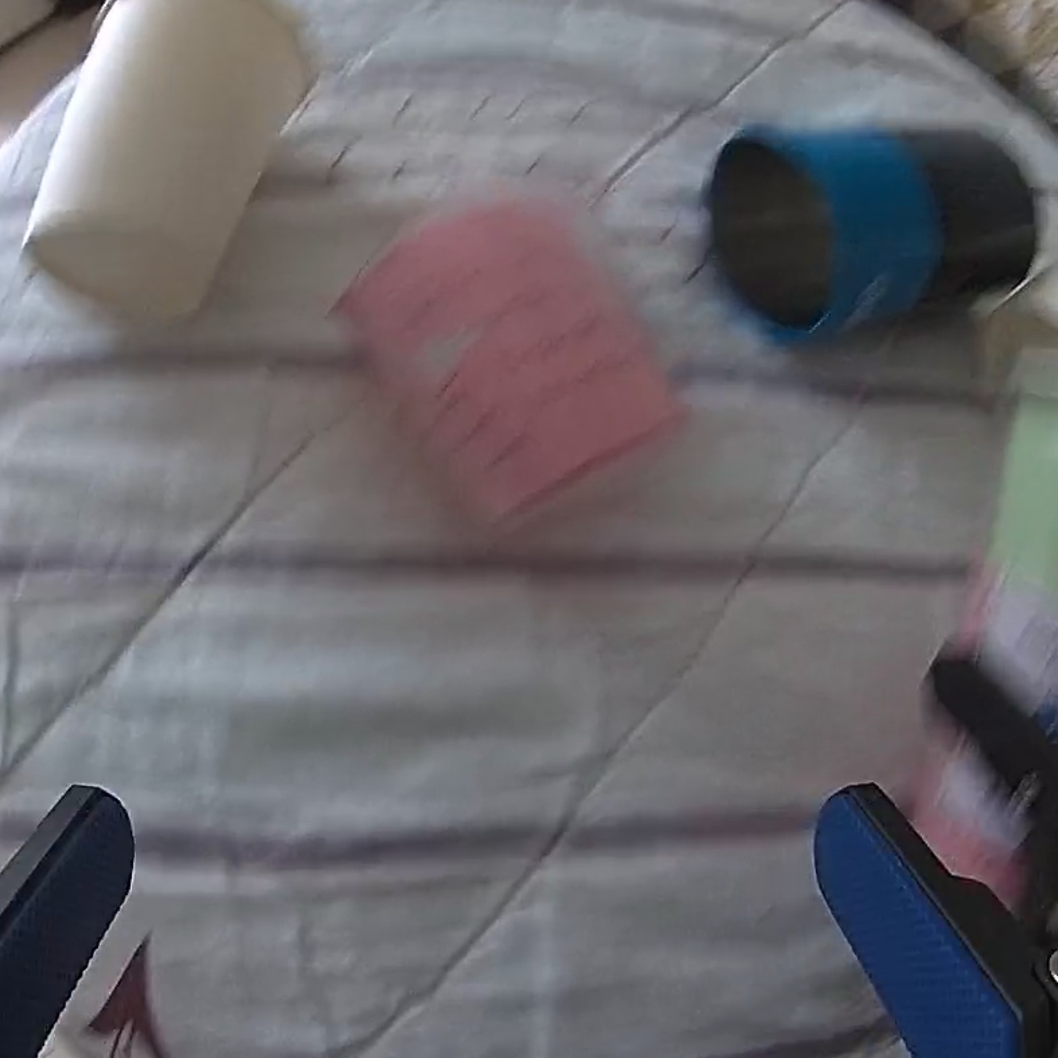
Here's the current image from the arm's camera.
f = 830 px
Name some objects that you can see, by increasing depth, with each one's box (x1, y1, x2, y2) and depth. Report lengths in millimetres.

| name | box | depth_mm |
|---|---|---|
| pink box | [338, 202, 684, 522] | 169 |
| blue and black cup | [707, 125, 1039, 342] | 214 |

